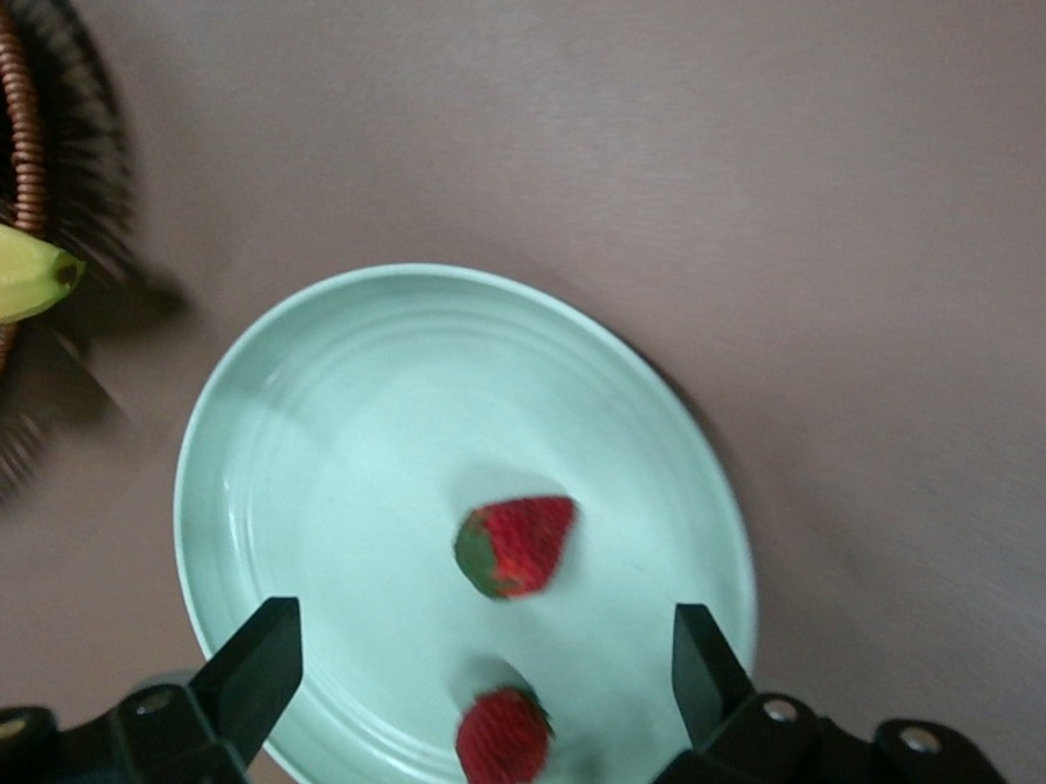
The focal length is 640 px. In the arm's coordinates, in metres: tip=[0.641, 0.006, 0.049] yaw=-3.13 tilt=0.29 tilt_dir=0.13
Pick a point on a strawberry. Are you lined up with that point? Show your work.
Strawberry: at (510, 543)
Spot straight below the gripper: (514, 602)
Gap right in the image: about -0.001 m
Gap up in the image: about 0.018 m
Image right, in the arm's axes = (cos(yaw), sin(yaw)) = (cos(-3.13), sin(-3.13)) = (-1.000, -0.012)
Image up, in the arm's axes = (-sin(yaw), cos(yaw)) = (0.012, -1.000)
Move = gap right * image right + gap up * image up = -0.001 * (-1.000, -0.012) + 0.018 * (0.012, -1.000) = (0.001, -0.018) m
Goal = tip + move = (0.641, 0.006) + (0.001, -0.018) = (0.642, -0.012) m
Length of the move = sqrt(0.001^2 + (-0.018)^2) = 0.018 m
Lined up (within 0.02 m)? 0.018 < 0.02, so yes
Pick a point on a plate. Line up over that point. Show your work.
Plate: at (404, 396)
Spot straight below the gripper: (514, 602)
Gap right in the image: about -0.045 m
Gap up in the image: about 0.057 m
Image right, in the arm's axes = (cos(yaw), sin(yaw)) = (cos(-3.13), sin(-3.13)) = (-1.000, -0.012)
Image up, in the arm's axes = (-sin(yaw), cos(yaw)) = (0.012, -1.000)
Move = gap right * image right + gap up * image up = -0.045 * (-1.000, -0.012) + 0.057 * (0.012, -1.000) = (0.046, -0.056) m
Goal = tip + move = (0.641, 0.006) + (0.046, -0.056) = (0.687, -0.050) m
Length of the move = sqrt(0.046^2 + (-0.056)^2) = 0.072 m
Lined up before moving (within 0.02 m)? 0.072 >= 0.02, so no
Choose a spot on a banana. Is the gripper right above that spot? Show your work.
Banana: at (41, 273)
Spot straight below the gripper: (514, 602)
Gap right in the image: about -0.146 m
Gap up in the image: about 0.099 m
Image right, in the arm's axes = (cos(yaw), sin(yaw)) = (cos(-3.13), sin(-3.13)) = (-1.000, -0.012)
Image up, in the arm's axes = (-sin(yaw), cos(yaw)) = (0.012, -1.000)
Move = gap right * image right + gap up * image up = -0.146 * (-1.000, -0.012) + 0.099 * (0.012, -1.000) = (0.147, -0.097) m
Goal = tip + move = (0.641, 0.006) + (0.147, -0.097) = (0.788, -0.091) m
Length of the move = sqrt(0.147^2 + (-0.097)^2) = 0.176 m
Lined up (within 0.02 m)? 0.176 >= 0.02, so no
